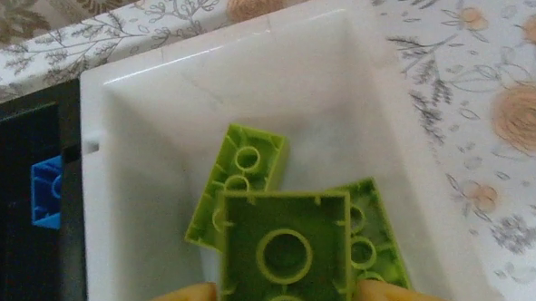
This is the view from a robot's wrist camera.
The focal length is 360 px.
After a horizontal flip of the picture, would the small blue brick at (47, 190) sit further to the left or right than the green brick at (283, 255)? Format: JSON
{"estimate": "right"}
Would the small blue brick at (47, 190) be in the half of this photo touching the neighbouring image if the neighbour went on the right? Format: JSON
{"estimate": "no"}
